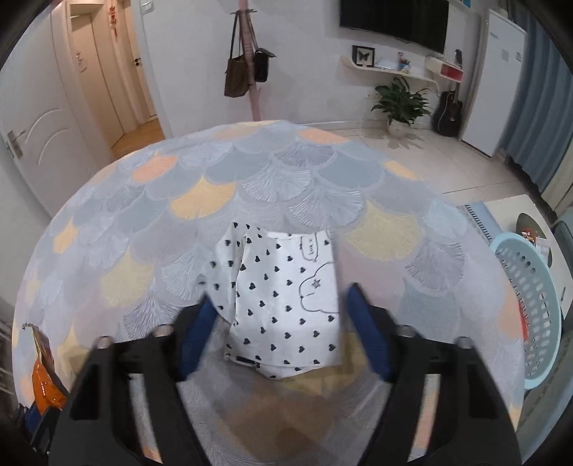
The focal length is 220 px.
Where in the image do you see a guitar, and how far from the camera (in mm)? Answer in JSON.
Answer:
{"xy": [449, 108], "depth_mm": 1518}

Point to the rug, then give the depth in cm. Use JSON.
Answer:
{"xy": [250, 172], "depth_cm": 19.0}

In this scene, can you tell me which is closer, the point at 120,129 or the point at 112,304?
the point at 112,304

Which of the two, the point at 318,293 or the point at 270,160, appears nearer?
the point at 318,293

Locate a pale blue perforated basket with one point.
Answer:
[533, 308]

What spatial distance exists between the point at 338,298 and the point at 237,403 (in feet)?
0.275

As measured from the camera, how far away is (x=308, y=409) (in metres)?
0.087

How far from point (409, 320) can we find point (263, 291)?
8.9 centimetres

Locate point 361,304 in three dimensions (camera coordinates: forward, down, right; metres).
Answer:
(0.095, 0.033, 0.035)

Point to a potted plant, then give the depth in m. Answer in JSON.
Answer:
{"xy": [401, 104], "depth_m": 1.331}

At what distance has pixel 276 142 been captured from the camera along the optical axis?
0.213 meters

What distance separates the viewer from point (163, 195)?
18.4cm

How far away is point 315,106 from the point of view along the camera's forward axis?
4.931 ft

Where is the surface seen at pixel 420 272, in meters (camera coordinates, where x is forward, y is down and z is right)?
(0.126, 0.027, 0.090)

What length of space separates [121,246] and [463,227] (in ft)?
0.970

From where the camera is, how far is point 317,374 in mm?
98

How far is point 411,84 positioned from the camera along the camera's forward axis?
4.578 ft

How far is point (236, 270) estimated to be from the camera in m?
0.110

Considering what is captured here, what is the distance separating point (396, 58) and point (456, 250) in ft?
6.382

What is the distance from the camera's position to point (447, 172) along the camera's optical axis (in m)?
1.355
